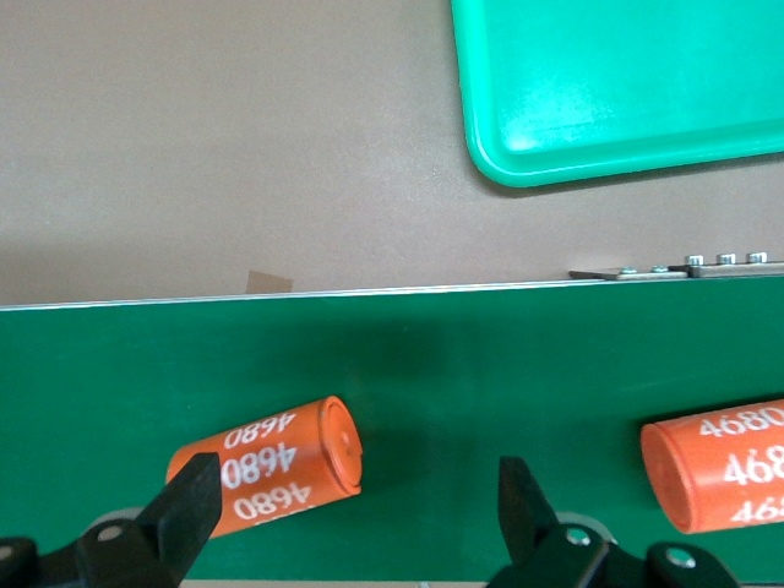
[INFO] fingertip plane to the green tray @ (594, 88): 13.2 cm
[INFO] TCP approach offset of the orange cylinder @ (289, 462): 3.6 cm
[INFO] the green tray @ (594, 88) sideways correction: Right by 12.9 cm
